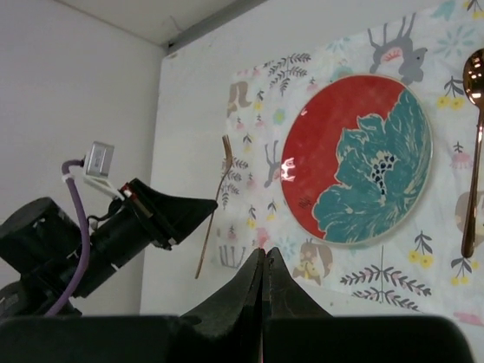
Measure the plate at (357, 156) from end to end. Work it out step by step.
Real size ≈ 20.9 cm
Endpoints: (356, 75), (356, 243)
Size in pixels = 243 − 75 = 168 px
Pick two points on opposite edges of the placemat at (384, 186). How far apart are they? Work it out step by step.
Real size ≈ 34.3 cm
Endpoints: (384, 25), (384, 301)
Size in pixels = 301 − 25 = 276 px
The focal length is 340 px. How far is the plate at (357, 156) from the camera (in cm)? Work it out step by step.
Depth = focal length × real size ÷ size in pixels = 340 × 20.9 ÷ 168 = 42.3 cm
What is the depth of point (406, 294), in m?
0.38
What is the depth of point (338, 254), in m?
0.45
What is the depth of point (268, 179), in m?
0.54
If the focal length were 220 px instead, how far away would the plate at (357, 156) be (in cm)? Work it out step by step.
Depth = focal length × real size ÷ size in pixels = 220 × 20.9 ÷ 168 = 27.4 cm
